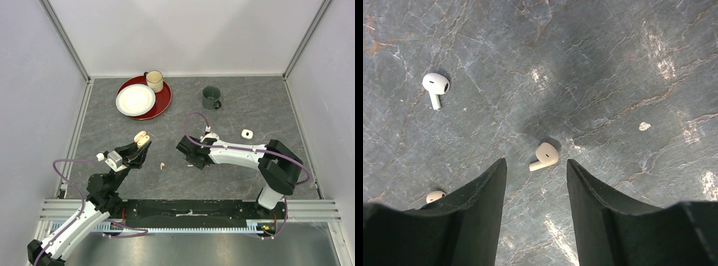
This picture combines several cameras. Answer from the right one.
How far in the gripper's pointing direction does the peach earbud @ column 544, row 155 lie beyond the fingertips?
Approx. 12mm.
